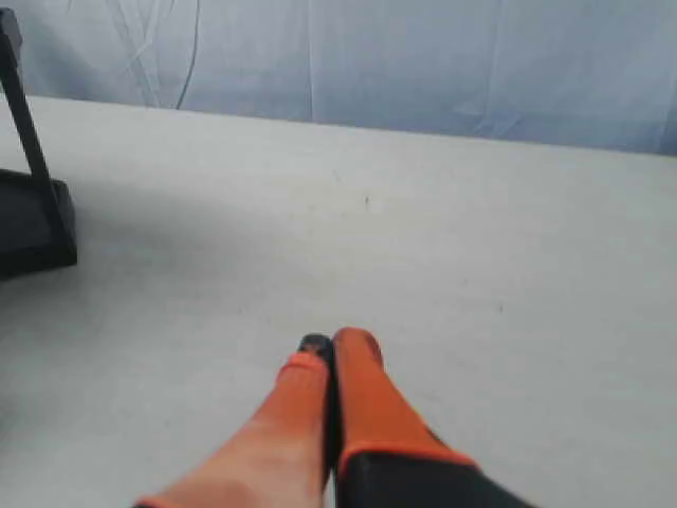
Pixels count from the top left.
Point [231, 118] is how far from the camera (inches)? 27.9
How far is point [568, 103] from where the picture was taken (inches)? 27.0
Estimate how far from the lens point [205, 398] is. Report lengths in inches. 13.1
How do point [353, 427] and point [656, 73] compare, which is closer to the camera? point [353, 427]
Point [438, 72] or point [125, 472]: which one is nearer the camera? point [125, 472]
